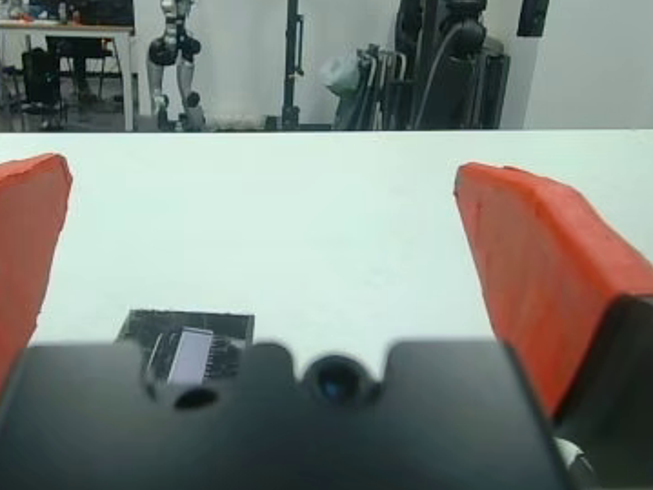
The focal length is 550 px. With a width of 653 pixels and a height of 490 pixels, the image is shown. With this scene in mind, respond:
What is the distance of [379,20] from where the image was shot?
3031 mm

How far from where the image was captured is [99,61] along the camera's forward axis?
3364 mm

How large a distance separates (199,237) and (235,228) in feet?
0.097

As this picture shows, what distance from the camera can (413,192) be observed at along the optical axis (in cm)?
48.2

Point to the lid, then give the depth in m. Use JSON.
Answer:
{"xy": [190, 334], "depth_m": 0.217}

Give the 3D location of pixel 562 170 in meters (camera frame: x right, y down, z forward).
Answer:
(0.237, -0.076, 0.579)

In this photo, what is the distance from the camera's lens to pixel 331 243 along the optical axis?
0.368 meters

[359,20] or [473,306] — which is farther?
[359,20]

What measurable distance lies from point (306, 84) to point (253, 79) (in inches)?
12.97

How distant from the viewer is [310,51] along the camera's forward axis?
318.0cm

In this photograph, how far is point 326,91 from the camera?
334.0cm

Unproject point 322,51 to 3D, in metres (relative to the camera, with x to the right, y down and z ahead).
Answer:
(-0.022, -1.130, 3.176)

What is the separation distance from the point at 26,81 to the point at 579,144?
342.8cm

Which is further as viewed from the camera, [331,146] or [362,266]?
[331,146]

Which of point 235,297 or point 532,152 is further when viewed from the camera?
point 532,152

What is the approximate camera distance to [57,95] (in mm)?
3300

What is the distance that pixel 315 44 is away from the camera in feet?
10.339

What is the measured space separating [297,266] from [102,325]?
0.119 meters
